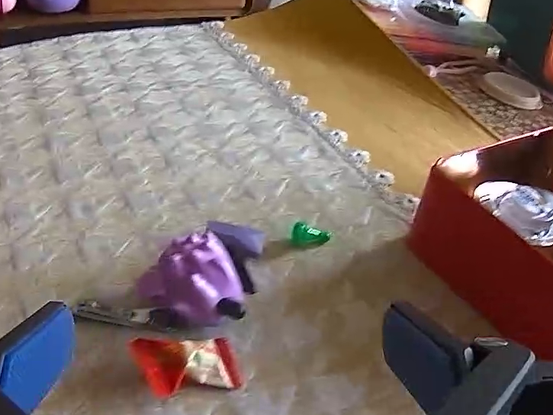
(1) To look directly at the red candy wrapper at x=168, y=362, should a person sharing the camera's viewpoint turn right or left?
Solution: Left
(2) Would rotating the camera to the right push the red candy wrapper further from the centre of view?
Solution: Yes
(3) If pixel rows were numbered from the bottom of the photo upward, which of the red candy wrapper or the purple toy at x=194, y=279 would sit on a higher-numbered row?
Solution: The purple toy
